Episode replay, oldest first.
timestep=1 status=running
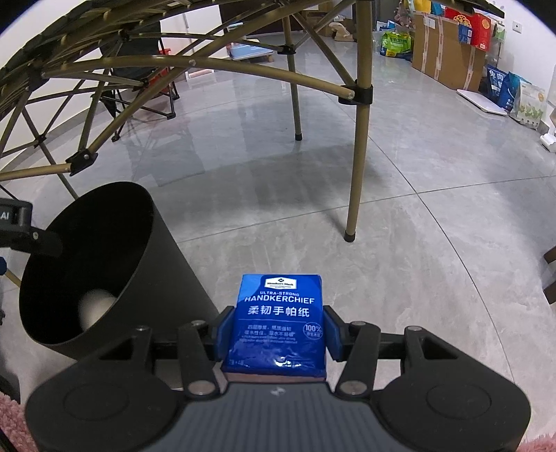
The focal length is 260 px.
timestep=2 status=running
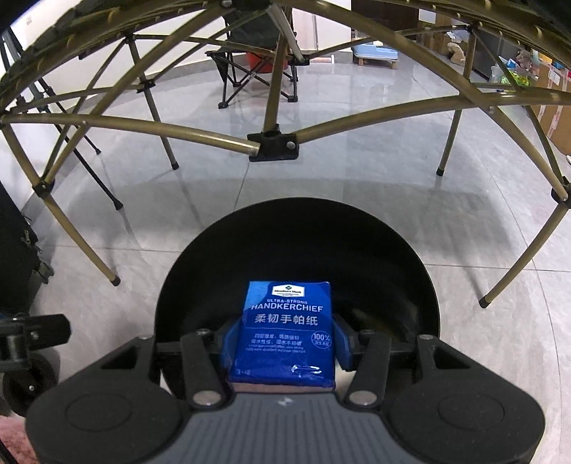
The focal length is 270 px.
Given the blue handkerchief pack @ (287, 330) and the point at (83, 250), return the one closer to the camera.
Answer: blue handkerchief pack @ (287, 330)
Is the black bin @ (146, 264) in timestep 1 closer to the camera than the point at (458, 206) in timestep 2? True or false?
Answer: true
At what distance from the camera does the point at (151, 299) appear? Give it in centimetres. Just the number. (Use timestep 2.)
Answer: 50.4
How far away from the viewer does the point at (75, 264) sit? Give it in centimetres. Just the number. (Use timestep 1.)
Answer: 29.8
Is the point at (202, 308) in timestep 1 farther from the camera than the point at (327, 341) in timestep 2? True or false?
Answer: true
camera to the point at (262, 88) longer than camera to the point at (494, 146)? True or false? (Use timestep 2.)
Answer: true
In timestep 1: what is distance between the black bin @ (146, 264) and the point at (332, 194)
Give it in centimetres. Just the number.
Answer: 50.4
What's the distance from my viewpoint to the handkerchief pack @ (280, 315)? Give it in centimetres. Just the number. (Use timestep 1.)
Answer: 12.9
